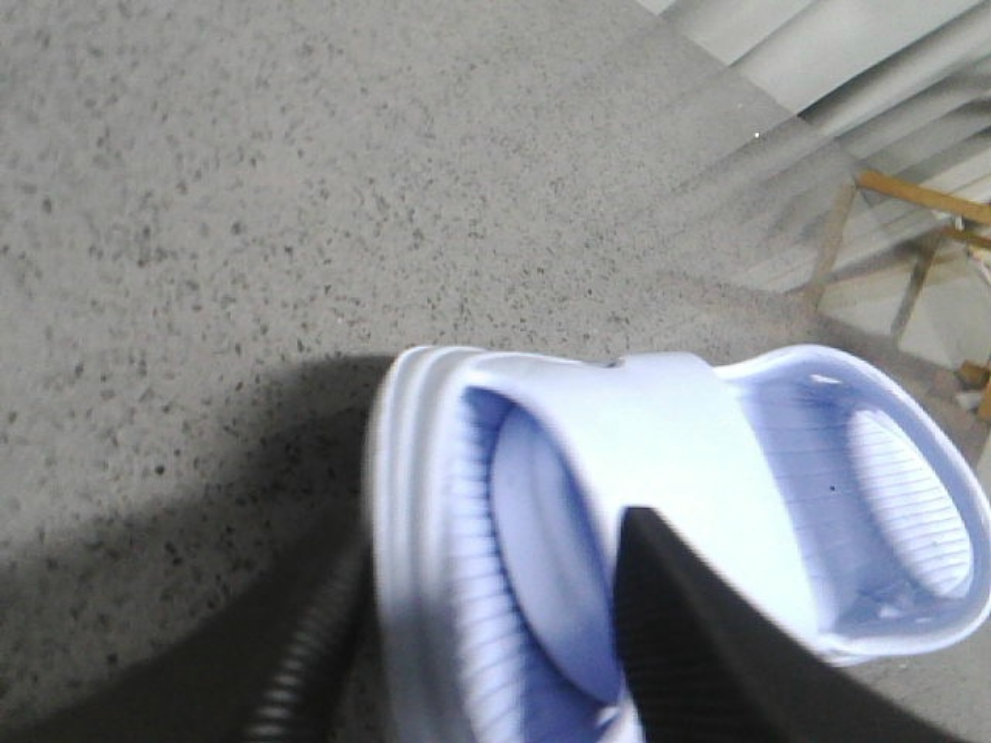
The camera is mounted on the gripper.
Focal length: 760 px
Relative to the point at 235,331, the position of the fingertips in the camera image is lower.
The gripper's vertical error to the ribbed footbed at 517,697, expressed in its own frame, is 39 mm down.
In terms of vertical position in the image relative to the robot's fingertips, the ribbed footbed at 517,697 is further down.
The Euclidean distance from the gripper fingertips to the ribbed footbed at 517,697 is 41 mm.
